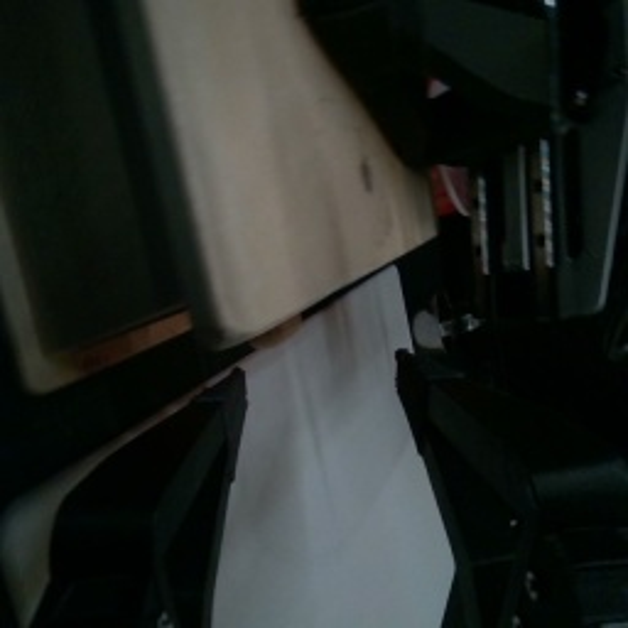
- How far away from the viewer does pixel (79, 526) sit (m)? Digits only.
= 0.062
